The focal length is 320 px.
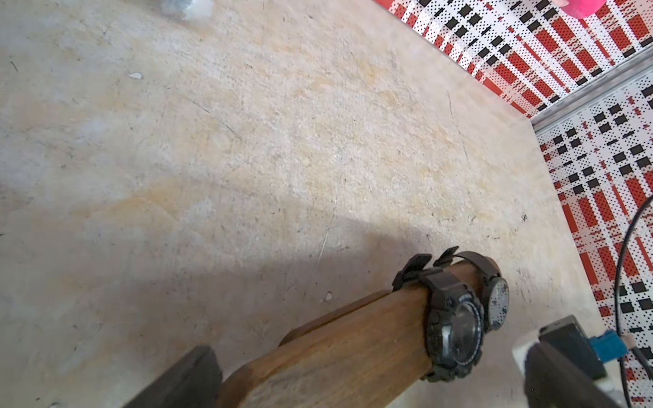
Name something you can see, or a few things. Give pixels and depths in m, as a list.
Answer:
- stand (342, 371): 0.171 m

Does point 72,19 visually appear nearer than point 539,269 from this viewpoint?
Yes

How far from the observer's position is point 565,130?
0.76 m

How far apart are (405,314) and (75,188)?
0.702 ft

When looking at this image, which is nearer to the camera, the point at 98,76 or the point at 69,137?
the point at 69,137

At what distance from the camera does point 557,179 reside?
29.93 inches

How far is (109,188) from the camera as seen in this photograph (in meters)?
0.23

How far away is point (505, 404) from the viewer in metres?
0.35

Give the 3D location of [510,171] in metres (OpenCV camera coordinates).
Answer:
(0.361, -0.059, 0.583)

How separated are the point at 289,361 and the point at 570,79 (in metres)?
0.89

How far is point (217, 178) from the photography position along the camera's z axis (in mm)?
266

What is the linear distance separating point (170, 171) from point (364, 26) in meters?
0.37

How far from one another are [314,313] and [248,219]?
8.8 cm

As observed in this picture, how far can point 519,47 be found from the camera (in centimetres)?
64.1

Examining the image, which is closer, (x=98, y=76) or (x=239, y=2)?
(x=98, y=76)

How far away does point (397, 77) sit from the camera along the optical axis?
0.47 metres

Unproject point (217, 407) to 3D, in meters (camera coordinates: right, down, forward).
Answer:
(-0.043, 0.077, 0.144)

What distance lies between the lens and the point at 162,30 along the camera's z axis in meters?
0.28
